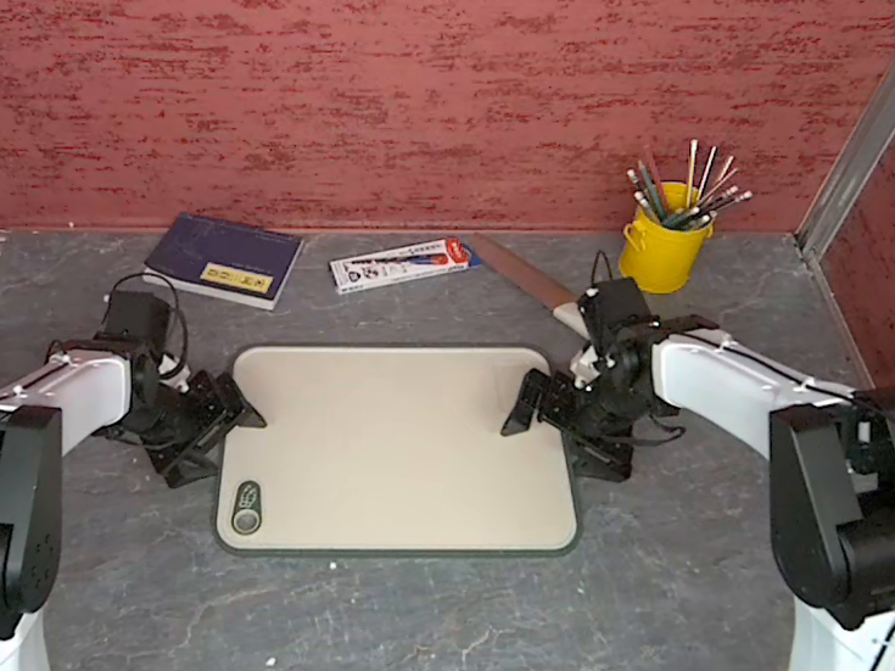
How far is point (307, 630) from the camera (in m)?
0.886
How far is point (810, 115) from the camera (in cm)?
112.4
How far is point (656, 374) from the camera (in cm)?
73.8
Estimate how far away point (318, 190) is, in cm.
122.2
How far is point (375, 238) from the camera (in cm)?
123.4
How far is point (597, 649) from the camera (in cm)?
87.8
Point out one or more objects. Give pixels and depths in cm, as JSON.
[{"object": "white toothpaste box", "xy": [358, 273], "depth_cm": 117.3}, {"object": "pens in cup", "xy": [704, 197], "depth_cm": 111.3}, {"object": "dark blue notebook", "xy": [245, 266], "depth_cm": 118.3}]
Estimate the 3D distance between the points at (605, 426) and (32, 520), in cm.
55.9
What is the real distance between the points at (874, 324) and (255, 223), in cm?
83.9
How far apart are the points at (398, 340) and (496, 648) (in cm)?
40.4
